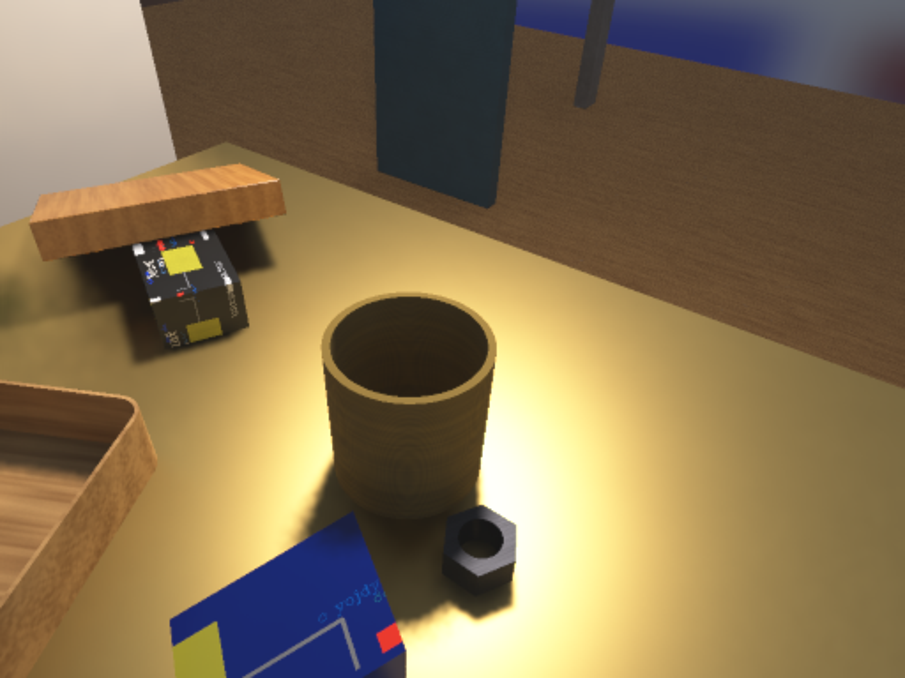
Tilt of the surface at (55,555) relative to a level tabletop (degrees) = 90 degrees
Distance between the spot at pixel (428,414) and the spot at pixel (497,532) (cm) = 7 cm
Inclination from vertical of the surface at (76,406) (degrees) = 0 degrees
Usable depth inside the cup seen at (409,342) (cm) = 8 cm
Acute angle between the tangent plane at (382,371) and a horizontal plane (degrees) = 90 degrees
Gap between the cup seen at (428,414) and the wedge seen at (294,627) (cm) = 2 cm
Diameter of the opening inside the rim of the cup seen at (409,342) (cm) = 7 cm
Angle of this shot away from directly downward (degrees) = 51 degrees
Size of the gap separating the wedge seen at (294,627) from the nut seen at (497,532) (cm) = 3 cm
